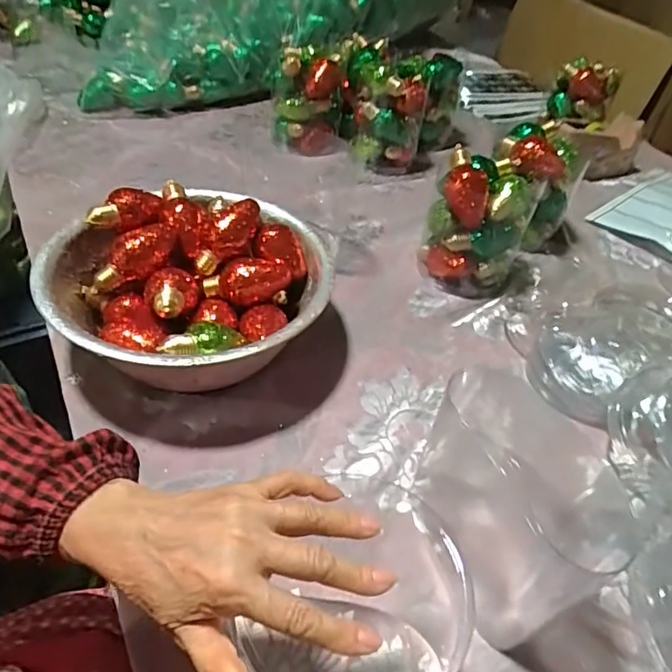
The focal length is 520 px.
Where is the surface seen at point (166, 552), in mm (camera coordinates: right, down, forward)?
(-84, 107, 260)

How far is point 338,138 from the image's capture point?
97.0 cm

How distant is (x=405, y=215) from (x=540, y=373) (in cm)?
35.0

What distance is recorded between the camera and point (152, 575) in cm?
25.7

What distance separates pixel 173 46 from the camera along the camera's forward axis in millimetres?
1114

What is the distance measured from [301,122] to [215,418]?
2.141 feet

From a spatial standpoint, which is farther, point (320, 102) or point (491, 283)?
point (320, 102)

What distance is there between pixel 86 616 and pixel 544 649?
37.2 cm

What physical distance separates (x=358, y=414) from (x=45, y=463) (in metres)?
0.322

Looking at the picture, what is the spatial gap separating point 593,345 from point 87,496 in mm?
540

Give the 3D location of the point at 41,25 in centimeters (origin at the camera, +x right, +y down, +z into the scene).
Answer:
(-66.5, -70.0, 118.2)

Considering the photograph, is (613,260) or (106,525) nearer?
(106,525)

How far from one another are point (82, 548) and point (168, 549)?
0.048 m

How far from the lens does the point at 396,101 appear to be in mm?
897

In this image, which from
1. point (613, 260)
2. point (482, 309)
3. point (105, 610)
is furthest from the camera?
point (613, 260)

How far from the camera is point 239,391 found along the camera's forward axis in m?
0.544

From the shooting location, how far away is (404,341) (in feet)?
2.077

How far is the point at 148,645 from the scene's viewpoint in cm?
36.4

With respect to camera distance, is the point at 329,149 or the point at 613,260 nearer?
the point at 613,260

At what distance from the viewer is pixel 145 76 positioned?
97.7cm

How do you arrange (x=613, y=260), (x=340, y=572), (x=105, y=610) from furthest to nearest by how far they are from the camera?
(x=613, y=260)
(x=105, y=610)
(x=340, y=572)

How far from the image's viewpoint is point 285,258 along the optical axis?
576 mm

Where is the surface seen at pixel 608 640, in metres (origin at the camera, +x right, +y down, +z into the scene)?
(0.215, 0.240, 0.413)
